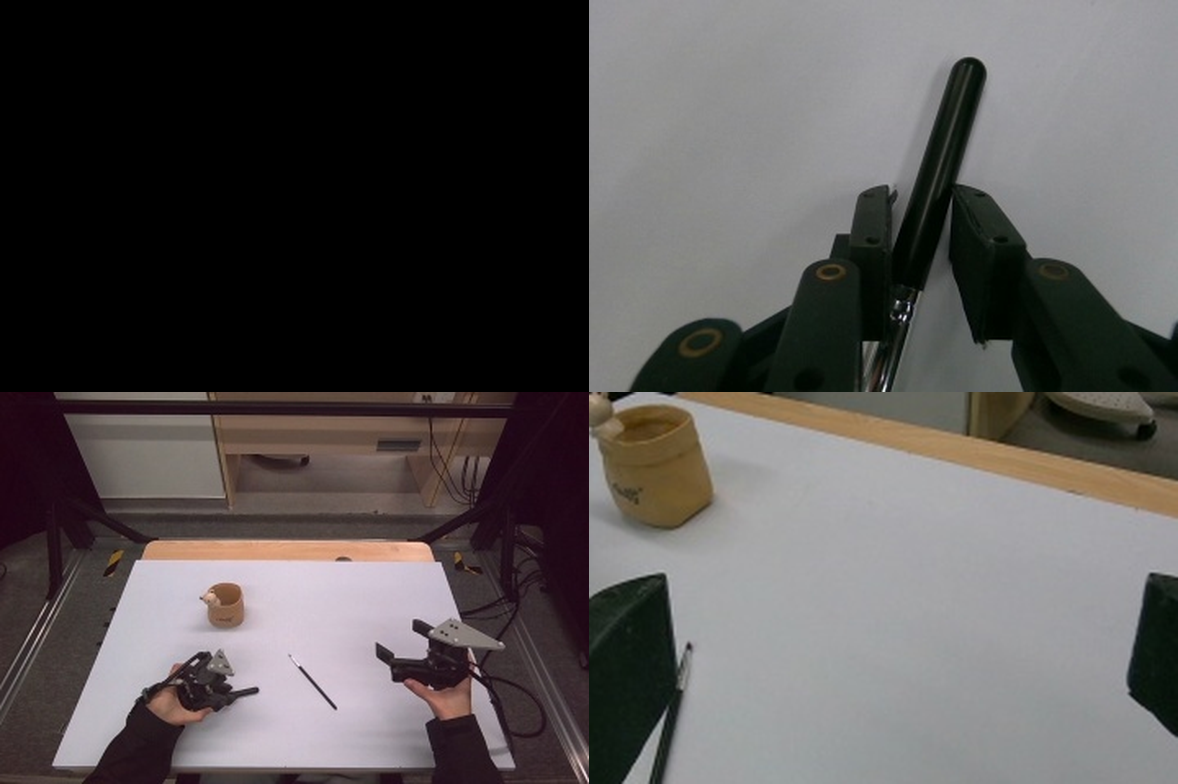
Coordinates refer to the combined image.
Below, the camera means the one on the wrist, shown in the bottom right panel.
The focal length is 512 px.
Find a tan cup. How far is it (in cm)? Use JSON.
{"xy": [653, 463], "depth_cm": 37.8}
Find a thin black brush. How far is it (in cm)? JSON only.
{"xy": [663, 744], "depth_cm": 25.5}
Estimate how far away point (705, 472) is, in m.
0.42
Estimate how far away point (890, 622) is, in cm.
31.4
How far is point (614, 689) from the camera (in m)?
0.07
